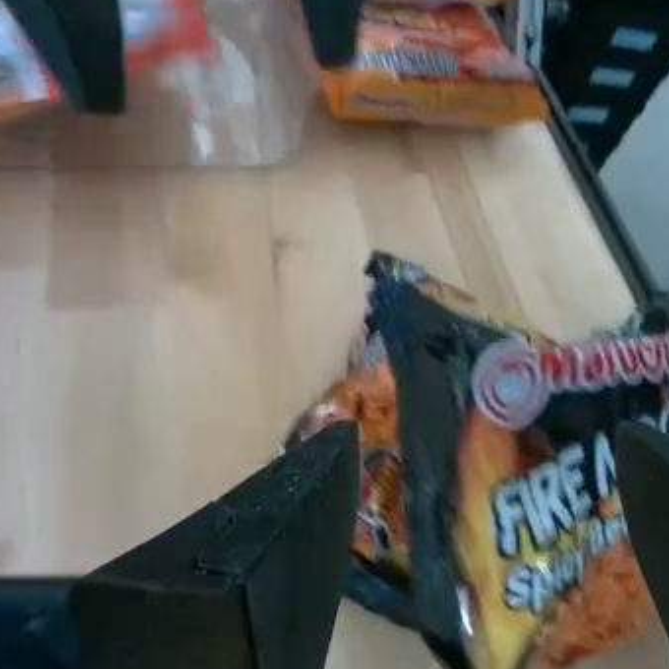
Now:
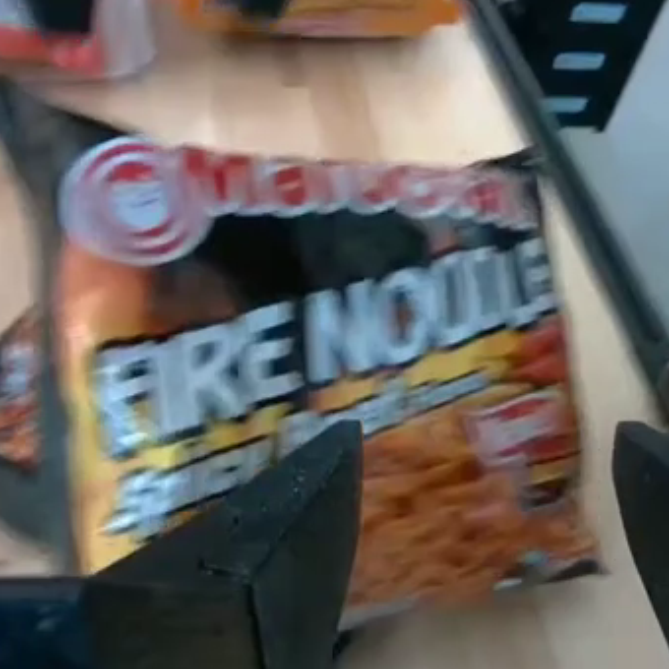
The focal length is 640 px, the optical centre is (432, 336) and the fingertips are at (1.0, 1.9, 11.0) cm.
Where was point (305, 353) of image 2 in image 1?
[595, 477]
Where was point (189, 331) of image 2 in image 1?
[534, 468]
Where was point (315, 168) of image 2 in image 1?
[603, 352]
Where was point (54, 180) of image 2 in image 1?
[464, 373]
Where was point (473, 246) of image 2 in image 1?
out of view
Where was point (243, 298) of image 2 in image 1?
[557, 442]
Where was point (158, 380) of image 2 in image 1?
[526, 504]
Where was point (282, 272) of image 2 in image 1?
[582, 424]
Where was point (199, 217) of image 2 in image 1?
[546, 394]
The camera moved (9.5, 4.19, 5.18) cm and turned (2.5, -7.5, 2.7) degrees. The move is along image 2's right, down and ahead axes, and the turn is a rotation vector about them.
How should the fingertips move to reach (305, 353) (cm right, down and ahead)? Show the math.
Match in image 1: (595, 477)
Lens distortion: small
With the camera's turn undone = (595, 477) rotated by (-2.5, 7.5, -2.7) degrees = (698, 503)
Parallax in x = 698 - 305 = 393 px
Pixels from centre = 698 - 432 = 266 px
Depth = (focal length × move right - pixels from centre × move ahead) / parallax = (640 × 9.5 - 266 × 5.18) / 393 = (6080 - 1377.88) / 393 = 4702.12 / 393 = 12.0 cm
Right of the camera = (x - centre x) × depth / focal length = (305 - 432) × 12.0 / 640 = -2.4 cm
Down from the camera = (y - centre y) × depth / focal length = (353 - 336) × 12.0 / 640 = 0.3 cm
From the fingertips = (right, down, depth) - fingertips = (-2.4, 0.3, 12.0) - (1.0, 1.9, 11.0) = (-3.4, -1.6, 1.0) cm
Is that point where the fingertips would close? no
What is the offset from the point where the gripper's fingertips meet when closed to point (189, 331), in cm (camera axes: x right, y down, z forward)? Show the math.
Match in image 1: (534, 468)
Lens distortion: small
With the camera's turn undone = (534, 468) rotated by (-2.5, 7.5, -2.7) degrees = (631, 495)
Parallax in x = 631 - 189 = 442 px
Pixels from centre = 631 - 432 = 199 px
Depth = (focal length × move right - pixels from centre × move ahead) / parallax = (640 × 9.5 - 199 × 5.18) / 442 = (6080 - 1030.82) / 442 = 5049.18 / 442 = 11.4 cm
Right of the camera = (x - centre x) × depth / focal length = (189 - 432) × 11.4 / 640 = -4.3 cm
Down from the camera = (y - centre y) × depth / focal length = (331 - 336) × 11.4 / 640 = -0.1 cm
From the fingertips = (right, down, depth) - fingertips = (-4.3, -0.1, 11.4) - (1.0, 1.9, 11.0) = (-5.3, -2.0, 0.4) cm
Is that point where the fingertips would close? no
